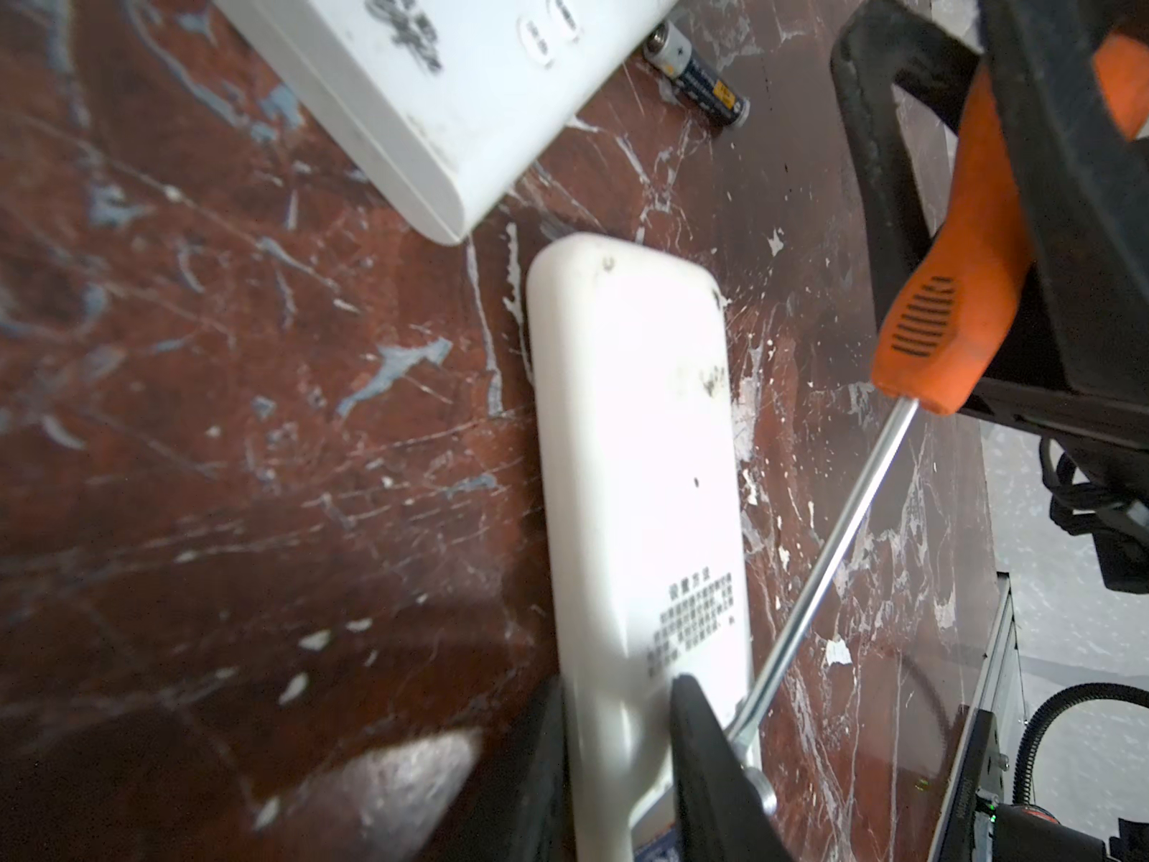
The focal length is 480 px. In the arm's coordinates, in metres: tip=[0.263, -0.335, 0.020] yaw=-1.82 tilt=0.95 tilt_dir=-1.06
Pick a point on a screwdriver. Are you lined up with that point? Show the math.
Screwdriver: at (951, 315)
Spot straight below the gripper: (612, 708)
Gap right in the picture ≈ 0.046 m
Gap up in the picture ≈ 0.072 m
Picture right, in the arm's axes = (cos(yaw), sin(yaw)) = (cos(-1.82), sin(-1.82)) = (-0.247, -0.969)
Picture up, in the arm's axes = (-sin(yaw), cos(yaw)) = (0.969, -0.247)
Move = gap right · picture right + gap up · picture up = 0.046 · (-0.247, -0.969) + 0.072 · (0.969, -0.247) = (0.058, -0.062) m
New position = tip + move = (0.263, -0.335) + (0.058, -0.062) = (0.321, -0.397) m
Distance to move = √(0.058² + (-0.062)²) = 0.085 m
Lined up (within 0.02 m)? 0.085 ≥ 0.02, so no
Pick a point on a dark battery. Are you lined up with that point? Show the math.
Dark battery: at (669, 52)
Spot straight below the gripper: (612, 708)
Gap right in the picture ≈ 0.024 m
Gap up in the picture ≈ 0.152 m
Picture right, in the arm's axes = (cos(yaw), sin(yaw)) = (cos(-1.82), sin(-1.82)) = (-0.247, -0.969)
Picture up, in the arm's axes = (-sin(yaw), cos(yaw)) = (0.969, -0.247)
Move = gap right · picture right + gap up · picture up = 0.024 · (-0.247, -0.969) + 0.152 · (0.969, -0.247) = (0.141, -0.061) m
New position = tip + move = (0.263, -0.335) + (0.141, -0.061) = (0.404, -0.396) m
Distance to move = √(0.141² + (-0.061)²) = 0.154 m
Lined up (within 0.02 m)? 0.154 ≥ 0.02, so no
